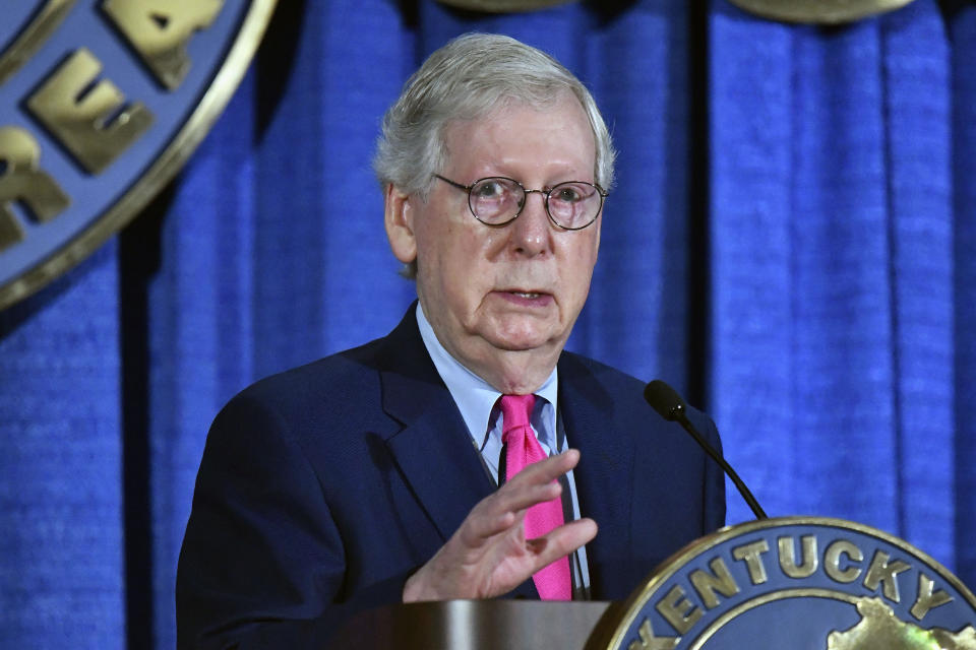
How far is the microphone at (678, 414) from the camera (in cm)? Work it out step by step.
Edge pixels: (645, 386), (767, 517)
Physical span parallel to the image plane ~ 14.5 cm
Span in the image = sqrt((767 - 645)**2 + (517 - 386)**2) = 179 px
Focal length ~ 7350 px
Distance = focal length * physical span / span in the image = 7350 * 14.5 / 179 = 595.4 cm
